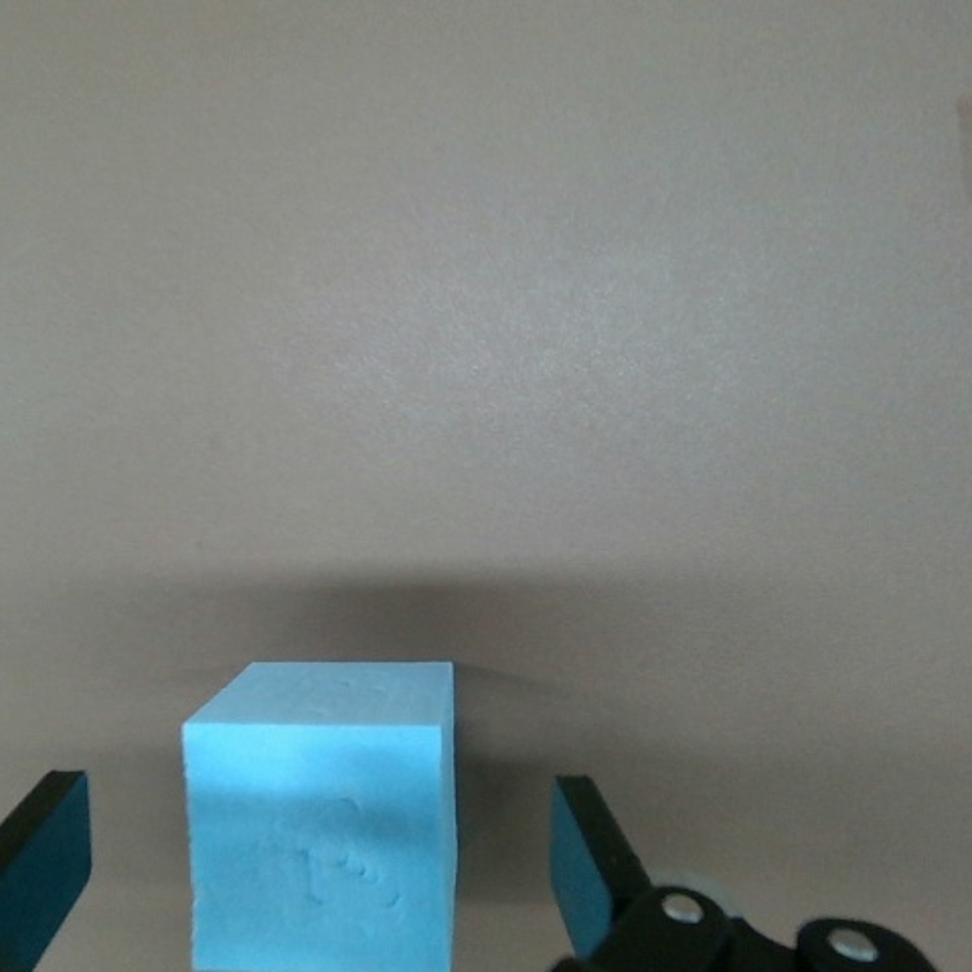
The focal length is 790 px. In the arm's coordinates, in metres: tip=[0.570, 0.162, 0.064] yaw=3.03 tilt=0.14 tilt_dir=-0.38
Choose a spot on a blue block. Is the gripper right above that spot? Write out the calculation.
Blue block: at (320, 821)
Where the gripper would land: (323, 791)
Error right in the picture: about 0.001 m
Error up in the picture: about -0.005 m
Picture right, in the arm's axes = (cos(yaw), sin(yaw)) = (cos(3.03), sin(3.03)) = (-0.994, 0.111)
Picture up, in the arm's axes = (-sin(yaw), cos(yaw)) = (-0.111, -0.994)
Move = error right * picture right + error up * picture up = 0.001 * (-0.994, 0.111) + (-0.005) * (-0.111, -0.994) = (0.000, 0.005) m
New position = tip + move = (0.570, 0.162) + (0.000, 0.005) = (0.570, 0.167) m
Distance to move = sqrt(0.000^2 + 0.005^2) = 0.005 m
Lined up (within 0.02 m)? 0.005 < 0.02, so yes
